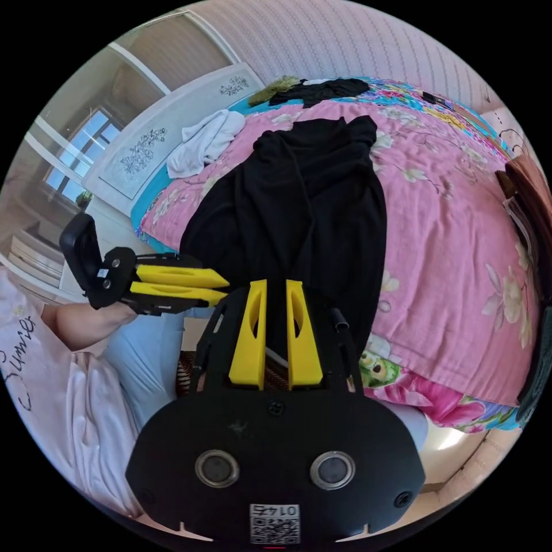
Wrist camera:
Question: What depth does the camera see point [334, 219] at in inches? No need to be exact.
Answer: 8

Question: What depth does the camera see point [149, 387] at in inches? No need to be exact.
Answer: 8

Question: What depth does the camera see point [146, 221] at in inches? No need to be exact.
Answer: 22

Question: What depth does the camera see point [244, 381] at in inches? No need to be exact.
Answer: 2

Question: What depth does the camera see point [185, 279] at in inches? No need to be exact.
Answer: 6

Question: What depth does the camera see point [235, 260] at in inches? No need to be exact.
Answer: 10

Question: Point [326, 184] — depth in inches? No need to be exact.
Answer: 8

